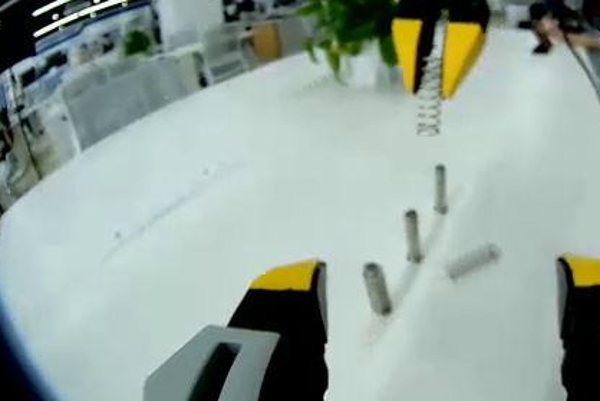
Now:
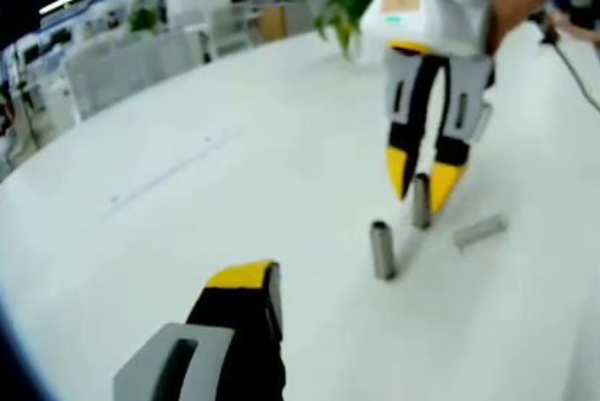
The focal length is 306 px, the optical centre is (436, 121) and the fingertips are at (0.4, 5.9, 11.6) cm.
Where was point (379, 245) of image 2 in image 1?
[373, 284]
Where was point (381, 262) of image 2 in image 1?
[376, 299]
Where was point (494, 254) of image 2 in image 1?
[487, 284]
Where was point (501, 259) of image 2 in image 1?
[493, 289]
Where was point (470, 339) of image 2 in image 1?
[462, 369]
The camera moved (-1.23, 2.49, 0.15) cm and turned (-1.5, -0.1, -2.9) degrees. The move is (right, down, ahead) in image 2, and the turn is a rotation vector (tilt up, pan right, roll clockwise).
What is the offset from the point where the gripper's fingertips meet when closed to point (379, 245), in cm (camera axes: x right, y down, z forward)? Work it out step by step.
Same point in image 1: (373, 284)
Lens distortion: too large to triangulate
Depth by eye: about 19.7 cm
Right of the camera: about -3.9 cm
Down from the camera: about 8.6 cm
Offset = (right, down, depth) - fingertips = (-3.9, 8.6, 19.7) - (0.4, 5.9, 11.6) = (-4.3, 2.7, 8.1) cm
Between the fingers? no
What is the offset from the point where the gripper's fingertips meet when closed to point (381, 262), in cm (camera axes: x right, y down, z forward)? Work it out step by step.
Same point in image 1: (376, 299)
Lens distortion: too large to triangulate
Depth by eye: about 20.6 cm
Right of the camera: about -4.1 cm
Down from the camera: about 10.4 cm
Offset = (right, down, depth) - fingertips = (-4.1, 10.4, 20.6) - (0.4, 5.9, 11.6) = (-4.5, 4.5, 9.0) cm
Between the fingers? no
